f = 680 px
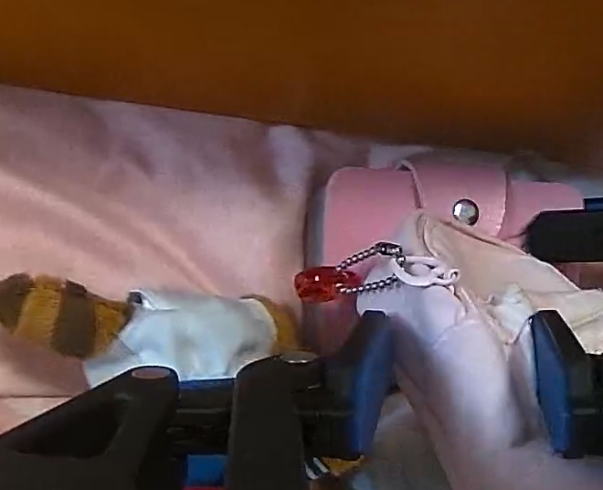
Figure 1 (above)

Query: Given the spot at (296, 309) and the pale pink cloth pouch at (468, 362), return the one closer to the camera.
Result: The pale pink cloth pouch at (468, 362)
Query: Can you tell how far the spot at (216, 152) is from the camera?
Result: About 215 mm
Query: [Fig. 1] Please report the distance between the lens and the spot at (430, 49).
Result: About 179 mm
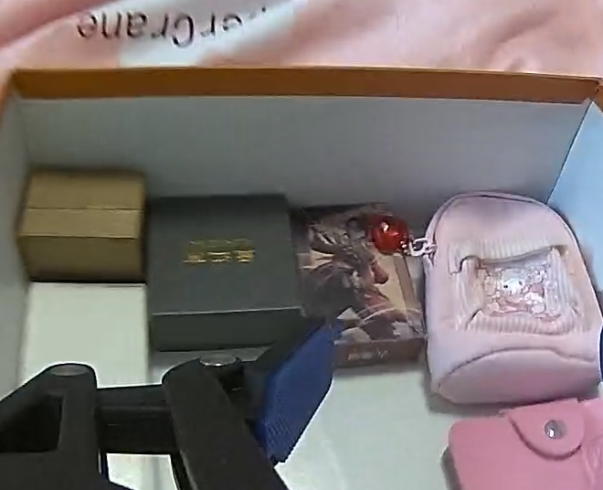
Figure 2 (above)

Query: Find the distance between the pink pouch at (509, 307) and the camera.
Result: About 304 mm
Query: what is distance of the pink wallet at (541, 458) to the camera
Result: About 257 mm
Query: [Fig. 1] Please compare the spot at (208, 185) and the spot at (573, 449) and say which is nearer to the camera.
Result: The spot at (573, 449)
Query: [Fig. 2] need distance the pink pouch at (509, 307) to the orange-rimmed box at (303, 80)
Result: About 139 mm
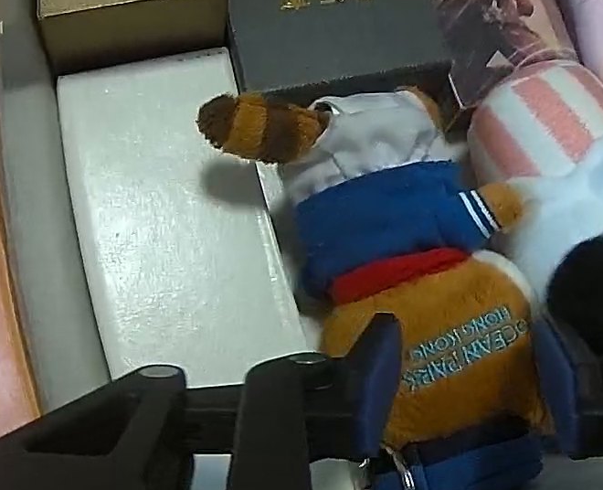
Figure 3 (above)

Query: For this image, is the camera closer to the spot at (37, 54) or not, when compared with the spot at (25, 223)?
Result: No
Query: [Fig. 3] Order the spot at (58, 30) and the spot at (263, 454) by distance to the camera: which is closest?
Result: The spot at (263, 454)
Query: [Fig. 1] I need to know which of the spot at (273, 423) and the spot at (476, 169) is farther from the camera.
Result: The spot at (476, 169)
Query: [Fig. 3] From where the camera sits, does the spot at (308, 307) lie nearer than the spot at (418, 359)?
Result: No
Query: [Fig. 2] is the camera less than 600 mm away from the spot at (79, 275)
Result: Yes
